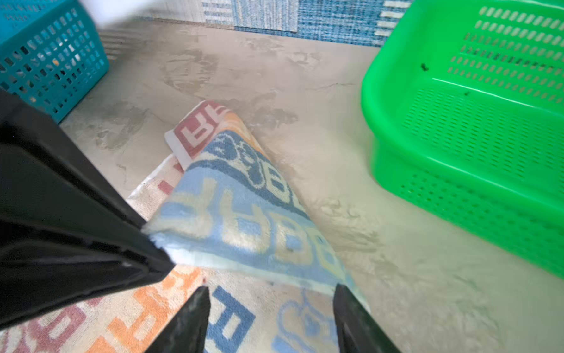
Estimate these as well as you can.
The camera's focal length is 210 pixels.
distance from camera to the green basket at (464, 123) (inches): 11
the surface at (267, 115) range from camera (inches): 12
farther object (the surface at (301, 153) | the surface at (123, 42)): surface at (123, 42)
the surface at (326, 296) distance from the green basket at (464, 123) (inches): 10
